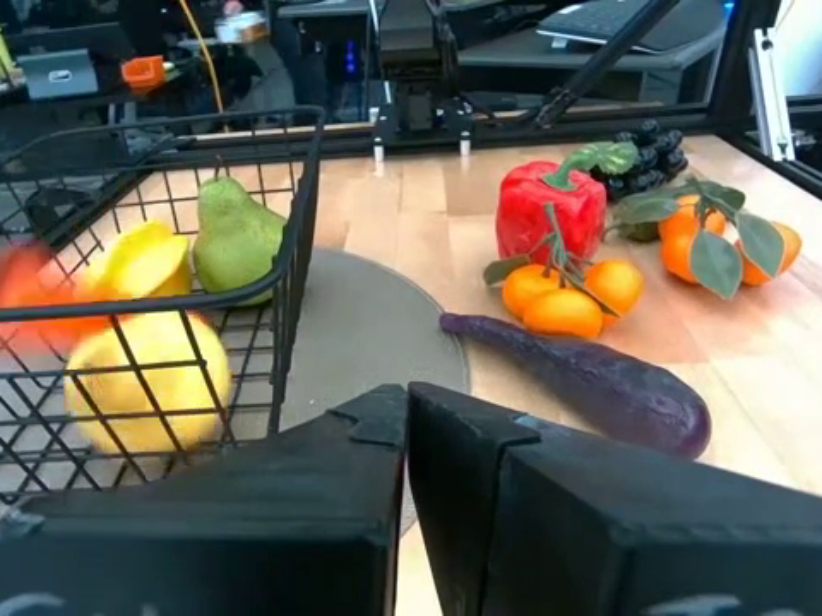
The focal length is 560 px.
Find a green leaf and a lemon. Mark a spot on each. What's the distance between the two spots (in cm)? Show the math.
Green leaf: at (714, 255), depth ~ 36.4 cm
Lemon: at (154, 332), depth ~ 27.3 cm
Difference across the image ~ 34.0 cm
Depth difference = 36.4 - 27.3 = 9.1 cm
Straight-line distance = sqrt(difference across the image**2 + depth difference**2) = sqrt(34.0**2 + 9.1**2) = 35.2 cm
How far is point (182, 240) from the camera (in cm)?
39.1
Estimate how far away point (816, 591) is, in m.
0.038
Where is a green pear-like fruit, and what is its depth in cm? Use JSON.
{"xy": [238, 240], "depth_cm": 38.8}
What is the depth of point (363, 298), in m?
0.418
